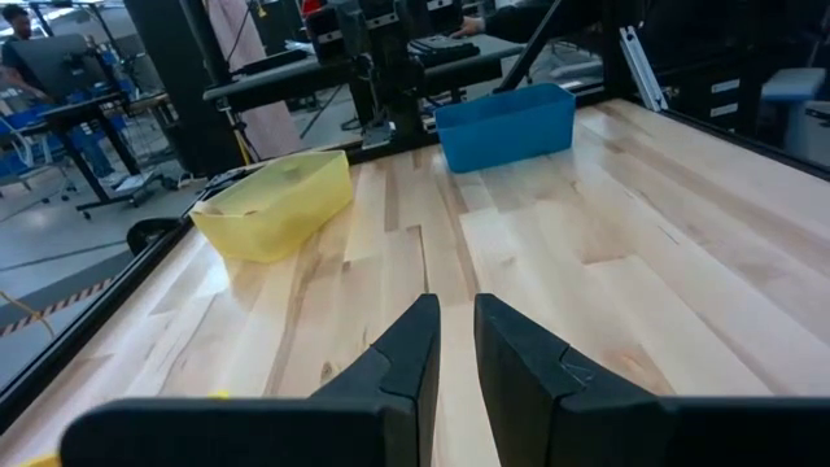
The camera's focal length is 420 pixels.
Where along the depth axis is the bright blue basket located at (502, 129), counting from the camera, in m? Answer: About 0.552 m from the camera.
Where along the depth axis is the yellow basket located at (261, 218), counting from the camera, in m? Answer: About 0.467 m from the camera.
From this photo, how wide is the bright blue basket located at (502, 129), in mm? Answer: 176 mm wide.
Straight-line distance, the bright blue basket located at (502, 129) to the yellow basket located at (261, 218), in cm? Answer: My estimate is 32.2 cm.
